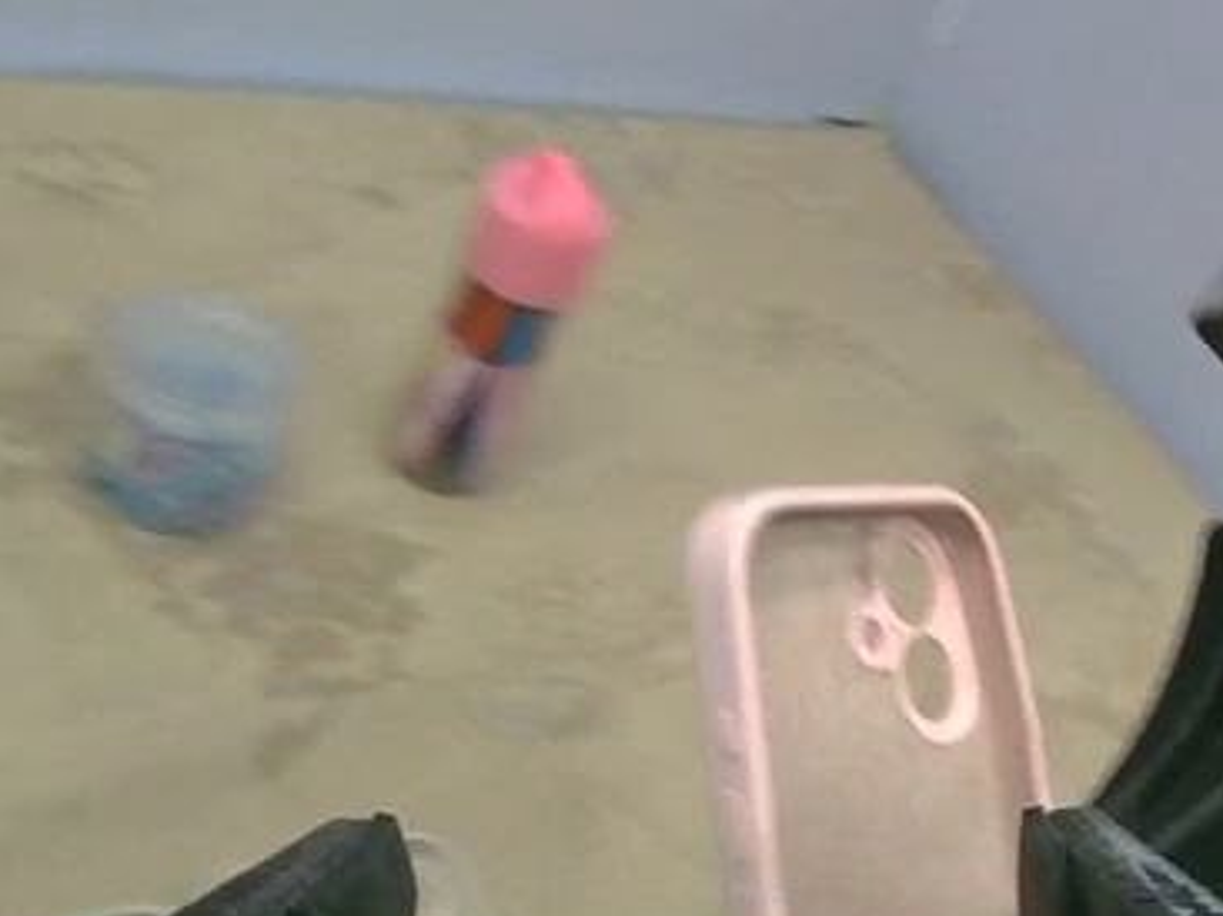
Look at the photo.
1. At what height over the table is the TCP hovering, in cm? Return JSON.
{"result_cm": 25.5}
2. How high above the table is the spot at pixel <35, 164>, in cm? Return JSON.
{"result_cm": 0.0}
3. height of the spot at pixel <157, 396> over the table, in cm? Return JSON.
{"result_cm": 5.1}
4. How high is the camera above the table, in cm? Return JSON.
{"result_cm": 36.6}
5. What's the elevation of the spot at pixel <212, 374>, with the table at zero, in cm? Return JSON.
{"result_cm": 5.2}
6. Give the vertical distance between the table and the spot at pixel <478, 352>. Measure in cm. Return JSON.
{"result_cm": 6.7}
